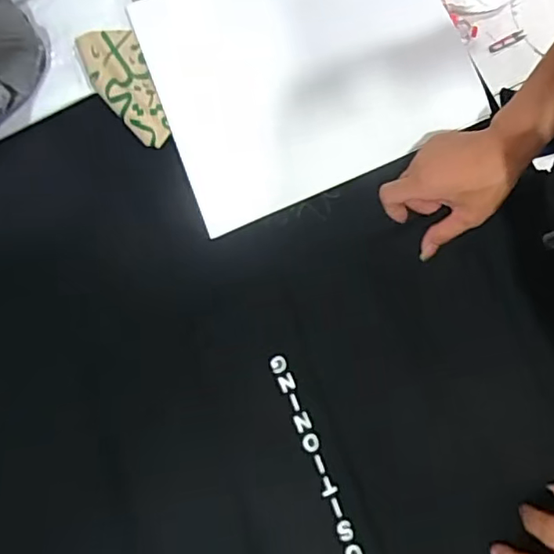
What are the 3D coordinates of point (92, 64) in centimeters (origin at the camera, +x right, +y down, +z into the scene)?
(-19.4, -23.3, 64.0)

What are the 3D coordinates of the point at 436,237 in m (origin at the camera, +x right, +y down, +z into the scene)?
(0.152, -0.038, 0.534)

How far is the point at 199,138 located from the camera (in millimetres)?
627

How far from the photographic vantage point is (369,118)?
60.7cm

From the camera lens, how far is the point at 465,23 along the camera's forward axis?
136.4cm

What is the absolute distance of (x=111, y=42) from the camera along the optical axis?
0.641m

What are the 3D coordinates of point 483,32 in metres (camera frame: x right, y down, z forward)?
(0.541, -0.648, 1.360)

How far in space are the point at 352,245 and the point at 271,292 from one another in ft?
0.300

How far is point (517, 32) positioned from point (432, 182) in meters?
1.138

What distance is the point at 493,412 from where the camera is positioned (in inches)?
22.34

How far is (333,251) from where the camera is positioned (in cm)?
59.9

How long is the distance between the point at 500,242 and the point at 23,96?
0.524 metres

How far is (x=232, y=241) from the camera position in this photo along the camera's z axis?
61.2cm

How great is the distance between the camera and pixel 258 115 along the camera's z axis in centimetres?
62.2

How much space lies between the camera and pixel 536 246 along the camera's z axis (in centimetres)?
55.4

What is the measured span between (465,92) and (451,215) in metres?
0.161
